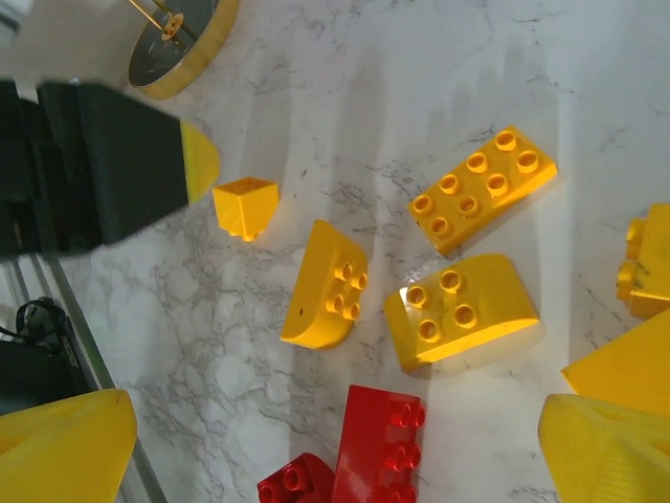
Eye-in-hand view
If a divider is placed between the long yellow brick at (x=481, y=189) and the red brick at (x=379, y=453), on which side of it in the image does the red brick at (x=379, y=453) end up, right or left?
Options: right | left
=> left
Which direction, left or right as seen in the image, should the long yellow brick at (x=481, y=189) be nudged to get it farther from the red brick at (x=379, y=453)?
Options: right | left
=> right
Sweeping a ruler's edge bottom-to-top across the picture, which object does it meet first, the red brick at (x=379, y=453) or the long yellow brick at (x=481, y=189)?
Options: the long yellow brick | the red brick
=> the red brick
